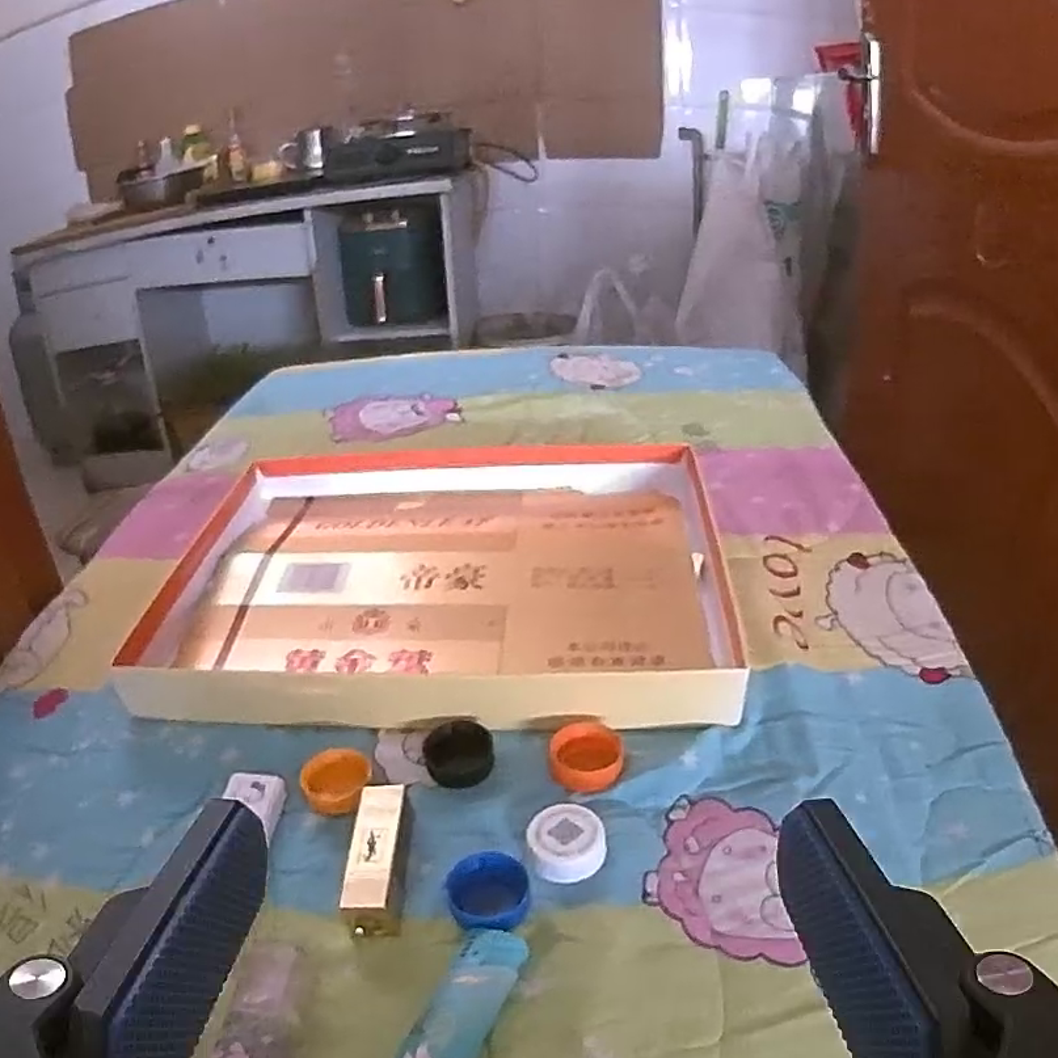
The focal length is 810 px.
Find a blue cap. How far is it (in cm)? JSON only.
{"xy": [488, 888], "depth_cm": 28.3}
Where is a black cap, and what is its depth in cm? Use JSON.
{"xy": [459, 746], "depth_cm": 34.6}
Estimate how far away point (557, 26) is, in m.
1.812
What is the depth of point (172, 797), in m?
0.332
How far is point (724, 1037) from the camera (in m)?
0.232
